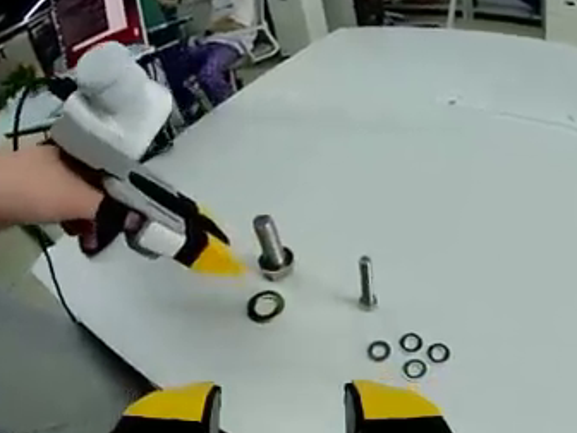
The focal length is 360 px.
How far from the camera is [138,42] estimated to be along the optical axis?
624mm

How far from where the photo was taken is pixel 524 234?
12.70 inches

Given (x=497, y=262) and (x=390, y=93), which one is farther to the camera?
(x=390, y=93)

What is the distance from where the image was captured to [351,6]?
366.4 cm

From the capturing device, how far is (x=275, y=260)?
0.346 m

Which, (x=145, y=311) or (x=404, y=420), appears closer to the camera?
(x=404, y=420)

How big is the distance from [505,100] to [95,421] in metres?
0.749

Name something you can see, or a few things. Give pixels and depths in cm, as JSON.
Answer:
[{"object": "washer", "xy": [265, 306], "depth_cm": 33.4}, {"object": "stud", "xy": [272, 246], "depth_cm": 33.7}]

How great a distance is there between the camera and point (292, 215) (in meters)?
0.429

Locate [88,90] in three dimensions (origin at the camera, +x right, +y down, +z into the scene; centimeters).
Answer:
(-11.8, -7.7, 18.3)

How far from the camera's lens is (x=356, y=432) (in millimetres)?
84

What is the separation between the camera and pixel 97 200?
214 millimetres

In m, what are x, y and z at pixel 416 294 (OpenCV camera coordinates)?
(0.115, 0.069, 0.306)

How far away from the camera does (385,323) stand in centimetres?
29.1

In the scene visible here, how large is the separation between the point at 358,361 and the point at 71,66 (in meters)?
0.940

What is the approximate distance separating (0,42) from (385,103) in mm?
5278

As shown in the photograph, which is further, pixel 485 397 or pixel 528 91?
pixel 528 91

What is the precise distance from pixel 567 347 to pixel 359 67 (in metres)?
0.721
